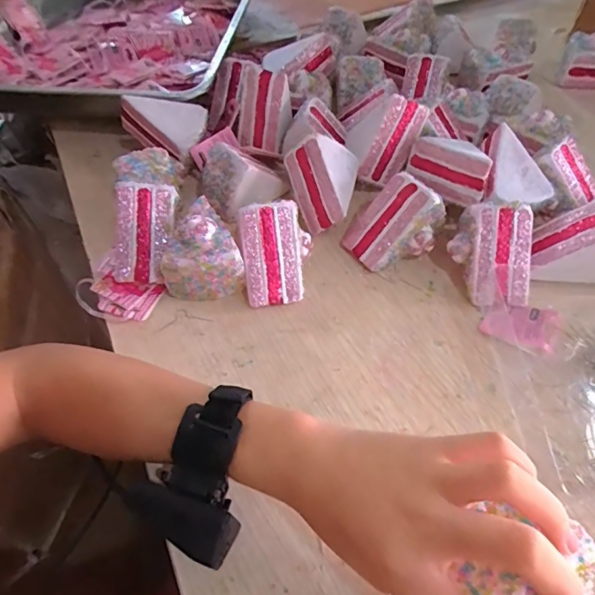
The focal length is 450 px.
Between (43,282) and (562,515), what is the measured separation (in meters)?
0.590

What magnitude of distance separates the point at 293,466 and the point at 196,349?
15.7 cm

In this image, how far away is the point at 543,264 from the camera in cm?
39.7

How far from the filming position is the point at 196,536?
0.257 metres

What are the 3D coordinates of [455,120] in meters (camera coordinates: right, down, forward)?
(0.173, -0.194, 0.488)

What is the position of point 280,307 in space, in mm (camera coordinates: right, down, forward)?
(-15, 8, 390)

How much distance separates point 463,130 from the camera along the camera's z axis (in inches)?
19.48

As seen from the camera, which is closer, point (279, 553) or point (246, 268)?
point (279, 553)

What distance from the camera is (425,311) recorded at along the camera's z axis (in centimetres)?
38.9

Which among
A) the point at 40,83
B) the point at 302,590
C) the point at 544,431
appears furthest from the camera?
the point at 40,83

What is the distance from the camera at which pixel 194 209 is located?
0.391 meters

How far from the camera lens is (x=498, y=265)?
38.3 cm

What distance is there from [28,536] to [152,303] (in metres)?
0.323

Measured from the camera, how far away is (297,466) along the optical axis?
0.241m

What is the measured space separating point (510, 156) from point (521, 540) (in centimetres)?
35.4

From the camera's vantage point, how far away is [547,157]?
431 millimetres

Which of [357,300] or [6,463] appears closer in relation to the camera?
[357,300]

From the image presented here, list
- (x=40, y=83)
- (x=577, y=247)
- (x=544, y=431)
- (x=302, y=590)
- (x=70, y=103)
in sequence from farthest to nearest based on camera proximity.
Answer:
1. (x=40, y=83)
2. (x=70, y=103)
3. (x=577, y=247)
4. (x=544, y=431)
5. (x=302, y=590)

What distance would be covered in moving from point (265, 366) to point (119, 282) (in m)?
0.151

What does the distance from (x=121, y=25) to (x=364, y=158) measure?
55.5 centimetres

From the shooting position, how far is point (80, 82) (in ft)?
2.095

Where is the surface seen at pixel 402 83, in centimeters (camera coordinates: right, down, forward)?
(13.3, -27.1, 56.5)
